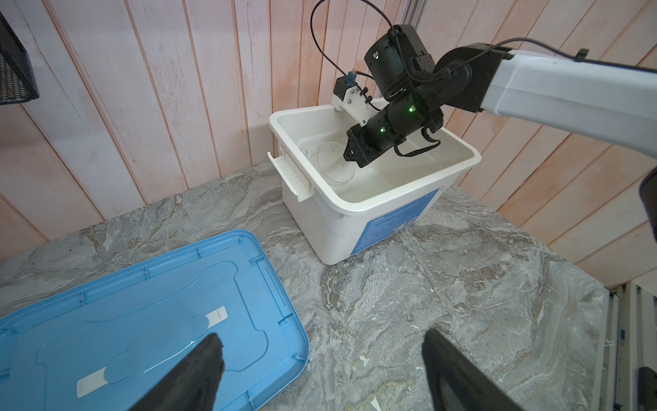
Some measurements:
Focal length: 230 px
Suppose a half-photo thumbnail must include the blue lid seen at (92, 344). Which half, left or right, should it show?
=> Left
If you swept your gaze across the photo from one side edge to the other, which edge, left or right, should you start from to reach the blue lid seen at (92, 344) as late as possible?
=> Right
